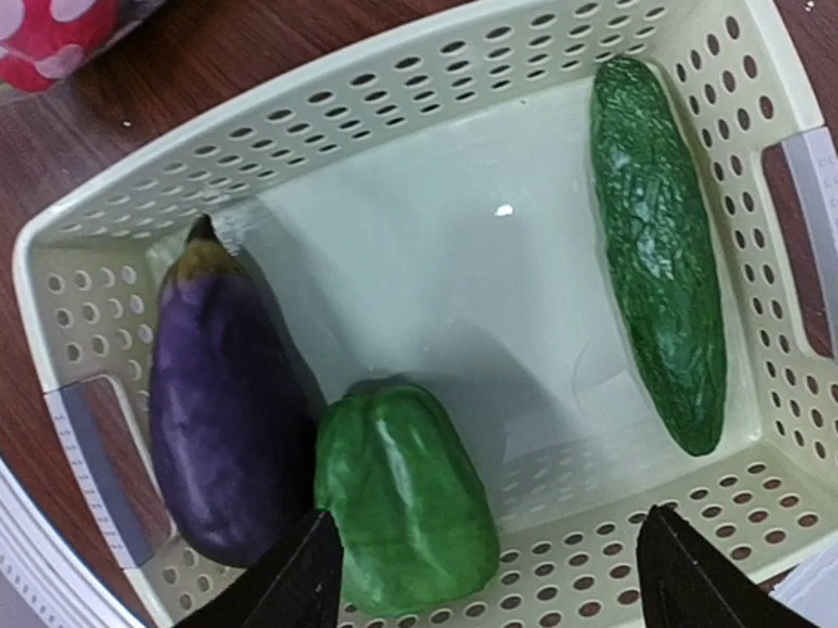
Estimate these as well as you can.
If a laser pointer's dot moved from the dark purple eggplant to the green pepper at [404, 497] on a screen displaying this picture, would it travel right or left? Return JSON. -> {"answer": "right"}
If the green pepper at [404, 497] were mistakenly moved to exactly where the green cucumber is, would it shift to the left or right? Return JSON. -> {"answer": "right"}
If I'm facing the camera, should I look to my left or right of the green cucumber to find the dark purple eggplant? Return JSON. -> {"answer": "right"}
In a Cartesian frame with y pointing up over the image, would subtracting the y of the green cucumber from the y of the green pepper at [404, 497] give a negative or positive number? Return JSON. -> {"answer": "negative"}
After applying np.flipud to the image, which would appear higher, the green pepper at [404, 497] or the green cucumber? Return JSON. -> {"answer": "the green pepper"}
